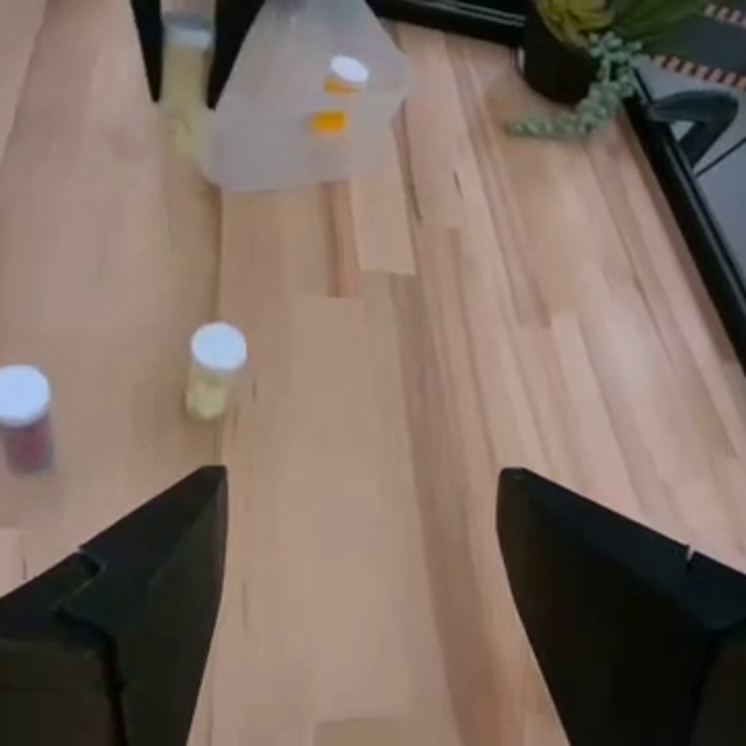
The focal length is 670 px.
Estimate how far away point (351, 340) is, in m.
0.417
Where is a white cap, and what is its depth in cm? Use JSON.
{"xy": [15, 392], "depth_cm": 28.1}
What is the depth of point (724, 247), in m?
0.536
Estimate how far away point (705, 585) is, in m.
0.067
